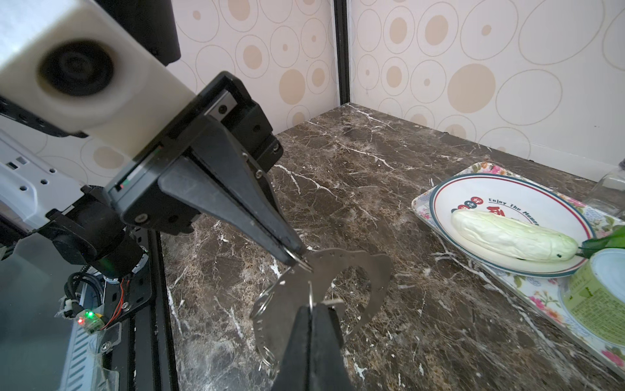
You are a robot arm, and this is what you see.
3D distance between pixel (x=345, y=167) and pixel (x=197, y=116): 43.3 centimetres
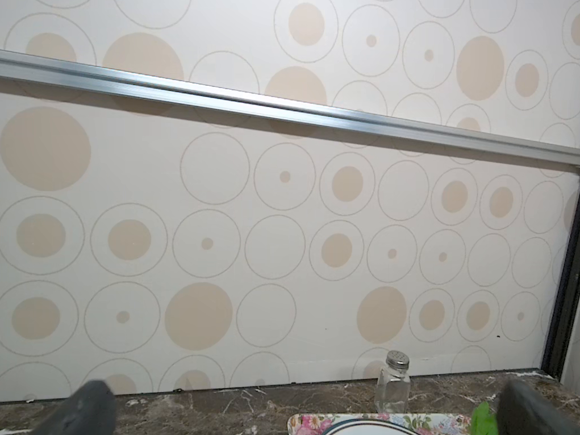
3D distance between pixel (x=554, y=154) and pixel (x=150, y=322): 78.6 centimetres
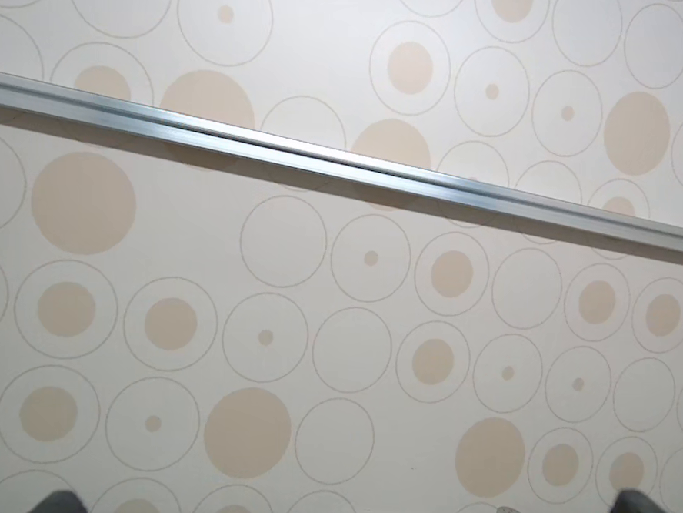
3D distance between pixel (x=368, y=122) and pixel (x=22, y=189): 38.9 centimetres
